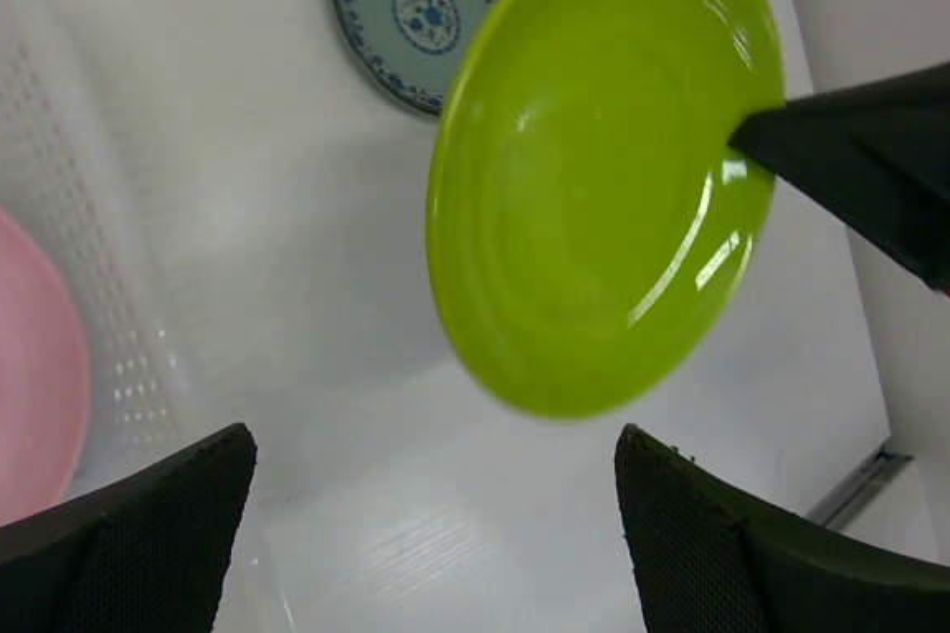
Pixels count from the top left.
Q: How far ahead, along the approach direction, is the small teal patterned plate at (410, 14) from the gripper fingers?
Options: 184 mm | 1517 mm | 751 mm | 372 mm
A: 372 mm
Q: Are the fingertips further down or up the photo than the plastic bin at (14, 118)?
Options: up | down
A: down
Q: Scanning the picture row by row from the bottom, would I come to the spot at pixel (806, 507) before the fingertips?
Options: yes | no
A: yes
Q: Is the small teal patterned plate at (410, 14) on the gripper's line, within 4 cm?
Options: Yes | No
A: No
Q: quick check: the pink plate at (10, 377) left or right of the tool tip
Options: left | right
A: left
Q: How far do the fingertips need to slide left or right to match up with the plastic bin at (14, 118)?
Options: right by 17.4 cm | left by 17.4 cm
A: left by 17.4 cm
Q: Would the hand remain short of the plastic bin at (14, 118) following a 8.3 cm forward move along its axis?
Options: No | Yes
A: Yes
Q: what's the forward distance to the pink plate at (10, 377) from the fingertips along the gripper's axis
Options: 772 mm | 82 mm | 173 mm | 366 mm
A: 82 mm
